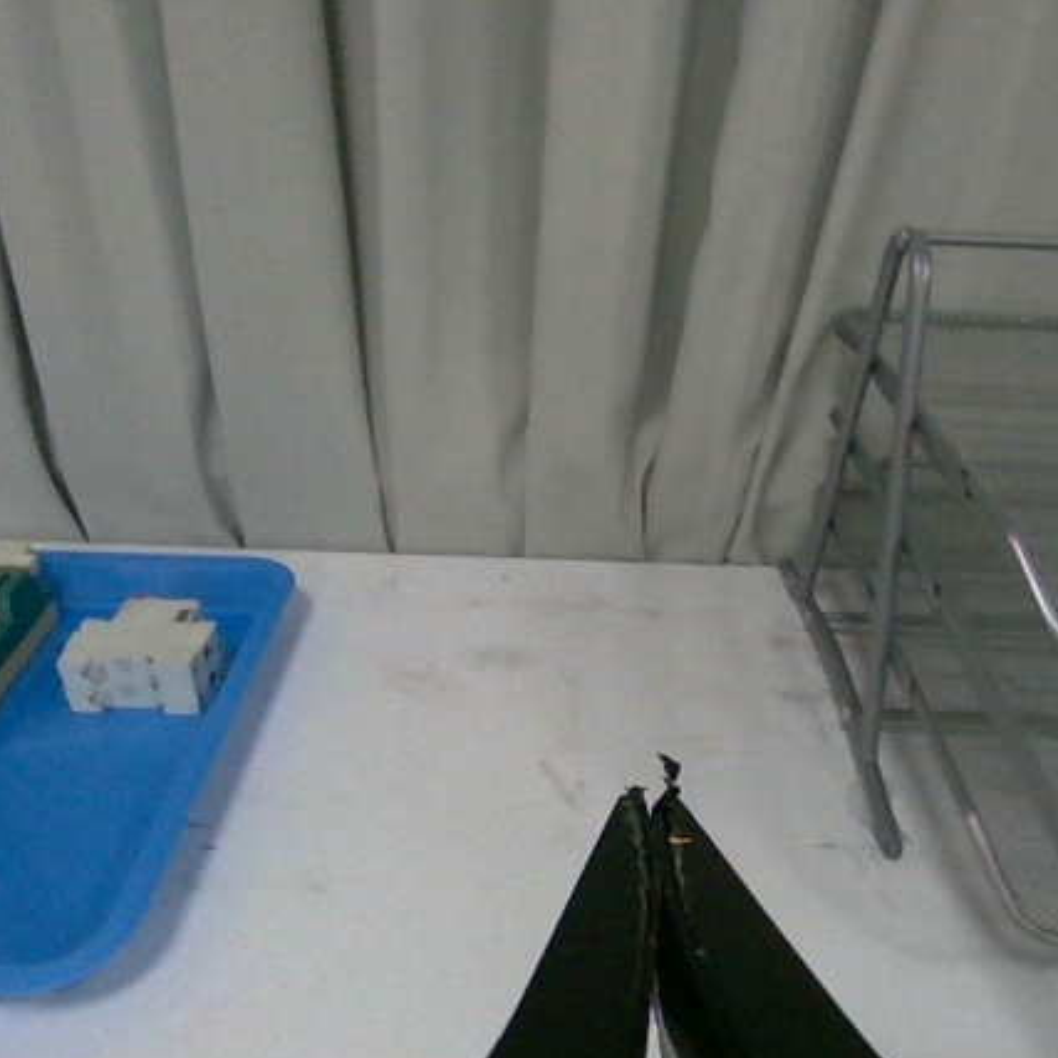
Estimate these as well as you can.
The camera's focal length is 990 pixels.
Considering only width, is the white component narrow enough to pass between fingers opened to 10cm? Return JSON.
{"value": true}
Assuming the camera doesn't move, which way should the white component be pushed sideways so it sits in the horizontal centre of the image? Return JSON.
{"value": "right"}
